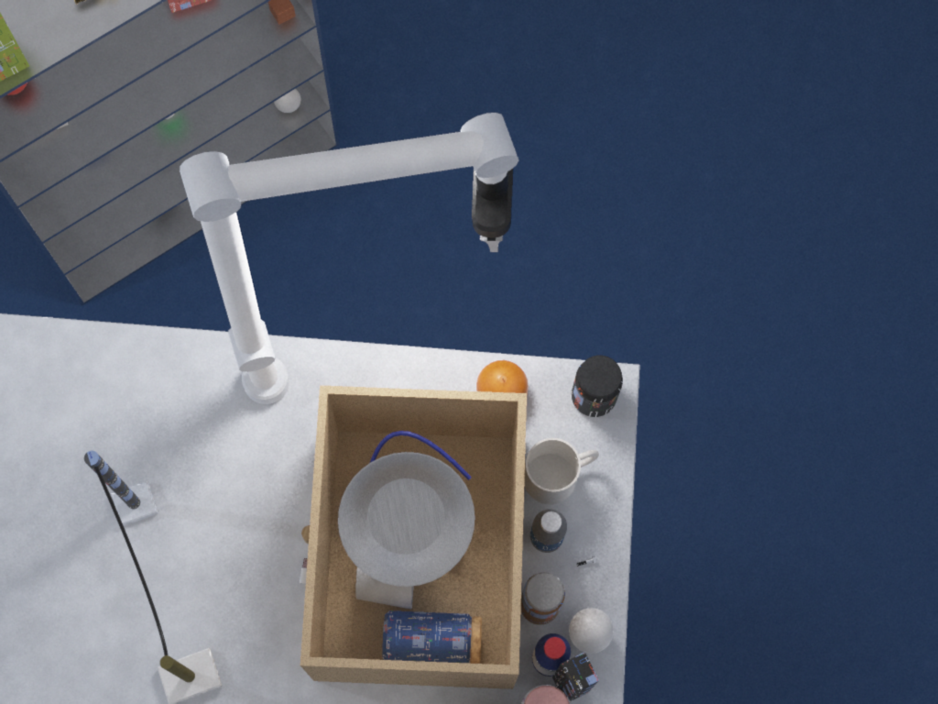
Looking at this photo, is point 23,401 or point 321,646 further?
point 23,401

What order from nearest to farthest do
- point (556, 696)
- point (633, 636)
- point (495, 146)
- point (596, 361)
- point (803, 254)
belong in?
point (495, 146) < point (556, 696) < point (596, 361) < point (633, 636) < point (803, 254)

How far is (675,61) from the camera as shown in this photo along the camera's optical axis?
3533 mm

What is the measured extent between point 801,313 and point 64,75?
5.298ft

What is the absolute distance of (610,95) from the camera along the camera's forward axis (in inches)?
138.02

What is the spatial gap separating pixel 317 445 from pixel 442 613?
1.066ft

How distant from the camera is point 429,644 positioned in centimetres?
227.3

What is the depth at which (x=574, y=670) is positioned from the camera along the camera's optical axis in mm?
2152

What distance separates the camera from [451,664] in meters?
2.126

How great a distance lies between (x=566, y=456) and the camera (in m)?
2.416

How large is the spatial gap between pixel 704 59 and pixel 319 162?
1.945 m

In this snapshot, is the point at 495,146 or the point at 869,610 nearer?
the point at 495,146

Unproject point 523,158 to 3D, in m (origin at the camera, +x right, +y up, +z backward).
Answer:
(0.122, 0.432, -3.458)

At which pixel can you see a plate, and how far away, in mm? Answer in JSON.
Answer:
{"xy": [406, 519], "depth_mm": 2261}

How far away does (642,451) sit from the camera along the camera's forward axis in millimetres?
3259

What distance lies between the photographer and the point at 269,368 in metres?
2.357

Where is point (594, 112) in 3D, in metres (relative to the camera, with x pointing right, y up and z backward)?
(0.284, 0.540, -3.493)

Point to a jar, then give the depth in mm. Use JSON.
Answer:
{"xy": [542, 598], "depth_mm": 2234}

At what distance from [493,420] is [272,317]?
1109mm
